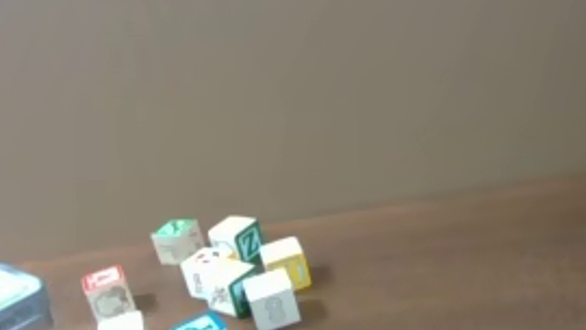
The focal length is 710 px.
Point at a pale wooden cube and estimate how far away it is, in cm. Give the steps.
Position in the image: (268, 287)
Edges: (263, 274), (280, 326)
Apparent span = √((280 - 263)² + (326 - 274)²) = 55 px
True span ≈ 3.7 cm
Distance = focal length · true span / apparent span = 710 · 3.7 / 55 = 47.8 cm
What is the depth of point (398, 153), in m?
0.624
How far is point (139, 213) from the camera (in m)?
0.661
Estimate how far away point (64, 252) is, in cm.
68.0
